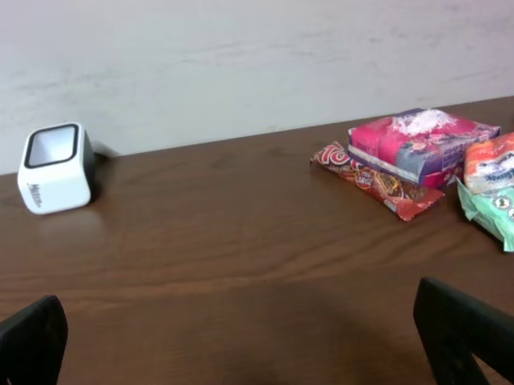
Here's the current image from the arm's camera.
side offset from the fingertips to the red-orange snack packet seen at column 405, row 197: Right by 7.4 in.
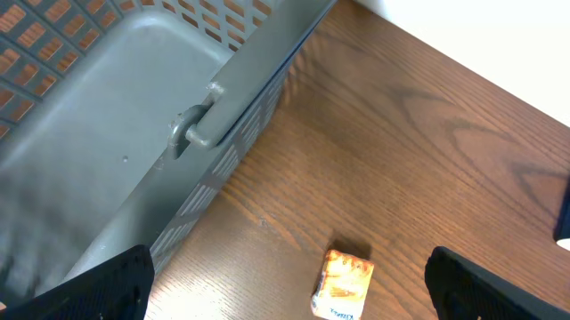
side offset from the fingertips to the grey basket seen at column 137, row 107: Left by 7.7 in.
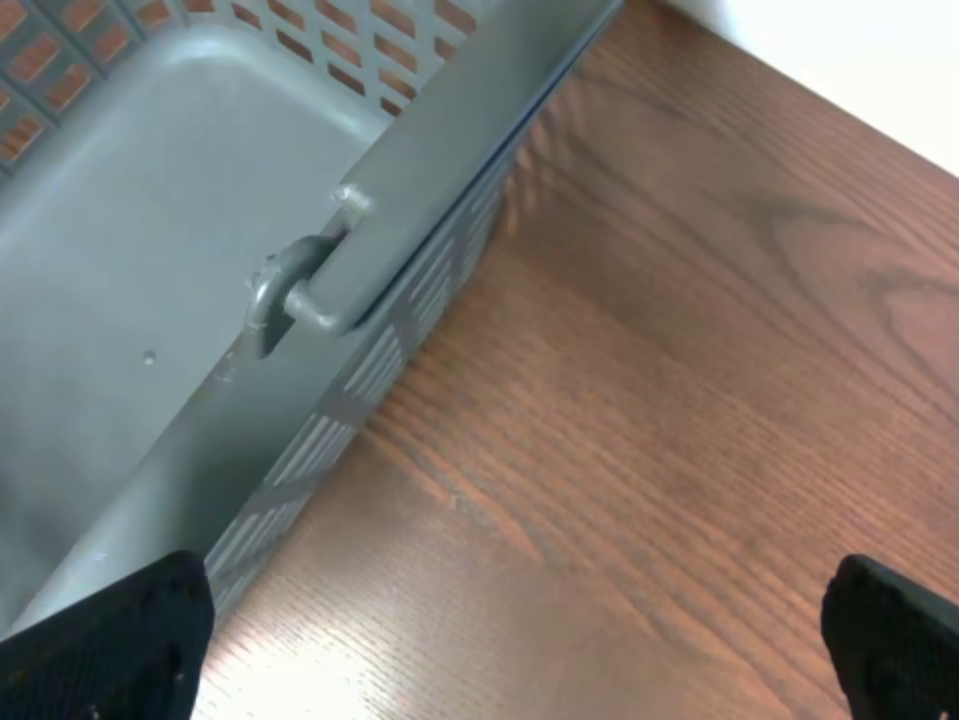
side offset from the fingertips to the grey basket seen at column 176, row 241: Left by 7.7 in.
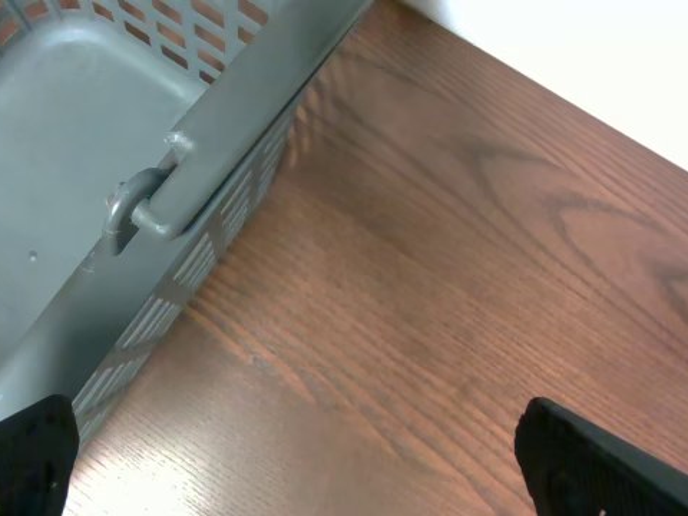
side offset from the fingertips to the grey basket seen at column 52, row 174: Left by 7.7 in.
